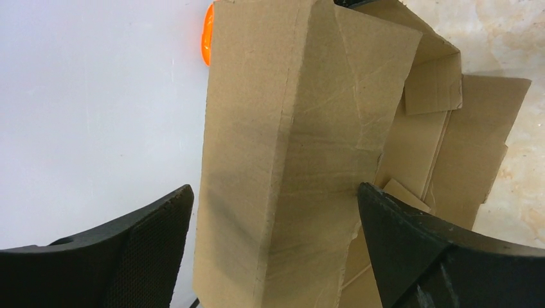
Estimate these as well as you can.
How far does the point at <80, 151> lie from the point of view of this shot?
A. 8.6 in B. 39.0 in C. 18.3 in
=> C
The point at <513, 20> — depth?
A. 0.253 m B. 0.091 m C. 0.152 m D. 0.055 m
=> A
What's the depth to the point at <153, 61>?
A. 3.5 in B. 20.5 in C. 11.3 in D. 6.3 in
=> B
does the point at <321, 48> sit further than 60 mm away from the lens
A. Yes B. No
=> A
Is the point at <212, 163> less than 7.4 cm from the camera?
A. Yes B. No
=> B
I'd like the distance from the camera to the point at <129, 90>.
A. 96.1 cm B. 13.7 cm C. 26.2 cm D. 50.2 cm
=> D
